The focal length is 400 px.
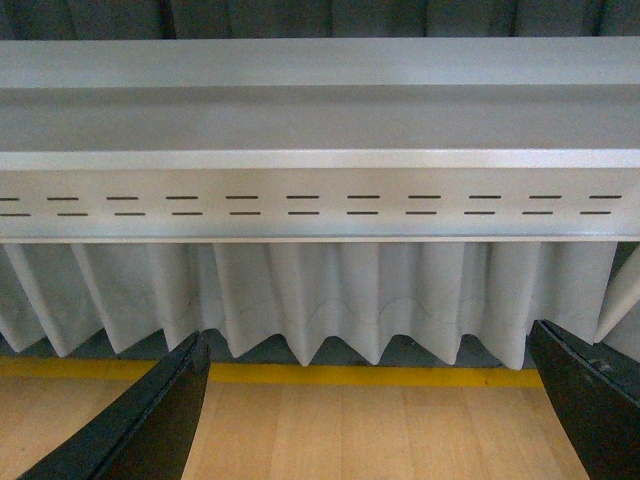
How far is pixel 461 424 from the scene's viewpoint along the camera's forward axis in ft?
2.337

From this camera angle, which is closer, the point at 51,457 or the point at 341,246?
the point at 51,457

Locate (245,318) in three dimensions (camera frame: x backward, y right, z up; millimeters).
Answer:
(-803, -151, -148)

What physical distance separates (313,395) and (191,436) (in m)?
0.709

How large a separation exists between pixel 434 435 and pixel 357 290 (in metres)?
0.290

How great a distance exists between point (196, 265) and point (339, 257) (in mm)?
286

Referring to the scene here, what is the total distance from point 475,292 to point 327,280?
0.292 metres

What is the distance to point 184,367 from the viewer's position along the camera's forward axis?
84mm

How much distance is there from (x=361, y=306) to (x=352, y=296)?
0.027 meters

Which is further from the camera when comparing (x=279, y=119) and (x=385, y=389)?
(x=385, y=389)

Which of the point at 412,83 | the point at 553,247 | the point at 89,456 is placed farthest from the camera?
the point at 553,247

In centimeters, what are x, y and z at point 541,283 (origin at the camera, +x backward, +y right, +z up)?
(-73.6, 41.1, -7.2)

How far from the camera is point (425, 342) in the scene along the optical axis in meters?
0.767

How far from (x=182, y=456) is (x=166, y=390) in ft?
0.060

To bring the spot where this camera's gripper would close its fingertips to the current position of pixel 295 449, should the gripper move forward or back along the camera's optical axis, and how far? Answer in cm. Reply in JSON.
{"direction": "forward", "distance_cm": 58.2}

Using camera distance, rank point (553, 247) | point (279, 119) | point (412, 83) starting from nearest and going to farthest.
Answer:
1. point (279, 119)
2. point (412, 83)
3. point (553, 247)

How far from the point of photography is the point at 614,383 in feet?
0.241

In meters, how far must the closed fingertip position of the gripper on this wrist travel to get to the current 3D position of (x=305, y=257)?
0.637

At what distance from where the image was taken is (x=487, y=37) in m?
0.547

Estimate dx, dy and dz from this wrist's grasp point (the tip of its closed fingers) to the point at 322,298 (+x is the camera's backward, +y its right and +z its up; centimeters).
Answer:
(-70.6, -0.4, -8.6)

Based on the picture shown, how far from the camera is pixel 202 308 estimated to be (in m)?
0.829

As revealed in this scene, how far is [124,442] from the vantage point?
0.065 metres

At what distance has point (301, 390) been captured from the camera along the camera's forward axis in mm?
760

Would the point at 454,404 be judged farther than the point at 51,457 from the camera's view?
Yes

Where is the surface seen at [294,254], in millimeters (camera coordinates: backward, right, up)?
(-724, -47, -17)

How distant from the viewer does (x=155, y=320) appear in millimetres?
808

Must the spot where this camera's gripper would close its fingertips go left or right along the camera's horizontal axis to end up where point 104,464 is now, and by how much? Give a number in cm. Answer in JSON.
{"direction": "left", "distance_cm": 4.1}
